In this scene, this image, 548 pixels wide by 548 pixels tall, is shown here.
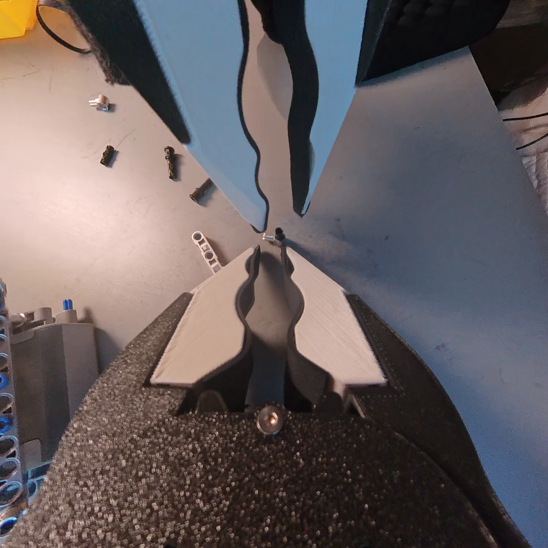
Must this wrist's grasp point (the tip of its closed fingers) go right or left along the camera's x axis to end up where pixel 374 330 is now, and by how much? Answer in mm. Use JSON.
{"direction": "right", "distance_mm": 35}

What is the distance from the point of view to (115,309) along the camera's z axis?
0.153 m

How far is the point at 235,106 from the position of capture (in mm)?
75

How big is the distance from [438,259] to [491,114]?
0.406 ft

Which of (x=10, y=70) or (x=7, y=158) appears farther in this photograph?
(x=10, y=70)

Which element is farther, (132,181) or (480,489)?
(132,181)

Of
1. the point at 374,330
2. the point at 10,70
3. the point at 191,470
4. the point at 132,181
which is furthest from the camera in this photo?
the point at 10,70

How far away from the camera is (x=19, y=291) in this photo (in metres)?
0.160

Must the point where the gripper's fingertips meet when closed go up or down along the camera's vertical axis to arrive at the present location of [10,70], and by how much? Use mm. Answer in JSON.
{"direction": "up", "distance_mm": 173}

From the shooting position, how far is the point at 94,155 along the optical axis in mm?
184

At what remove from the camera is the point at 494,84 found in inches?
10.22

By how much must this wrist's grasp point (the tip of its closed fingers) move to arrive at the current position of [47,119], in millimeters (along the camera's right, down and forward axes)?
(-193, -117, 43)

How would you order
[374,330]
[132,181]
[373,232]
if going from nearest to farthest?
[374,330], [373,232], [132,181]

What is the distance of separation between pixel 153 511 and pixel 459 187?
215 mm

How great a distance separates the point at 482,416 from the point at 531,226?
0.123m

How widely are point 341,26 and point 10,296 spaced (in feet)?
0.790

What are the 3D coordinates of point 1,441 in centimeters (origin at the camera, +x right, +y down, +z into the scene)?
(-10.5, 6.5, 8.9)

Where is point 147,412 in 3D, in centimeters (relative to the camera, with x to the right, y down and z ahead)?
(-3.1, 3.4, 5.7)

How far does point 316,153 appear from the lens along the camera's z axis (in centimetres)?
10.3

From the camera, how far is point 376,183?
16.3cm

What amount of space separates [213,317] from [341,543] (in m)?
0.064

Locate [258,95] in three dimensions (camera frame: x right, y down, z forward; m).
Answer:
(-0.013, -0.147, 0.189)

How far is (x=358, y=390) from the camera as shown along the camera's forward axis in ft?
0.206

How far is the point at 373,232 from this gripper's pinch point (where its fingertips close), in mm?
69

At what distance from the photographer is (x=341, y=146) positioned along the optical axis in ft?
0.566

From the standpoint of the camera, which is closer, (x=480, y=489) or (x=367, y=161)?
(x=480, y=489)

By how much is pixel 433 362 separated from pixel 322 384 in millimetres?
104
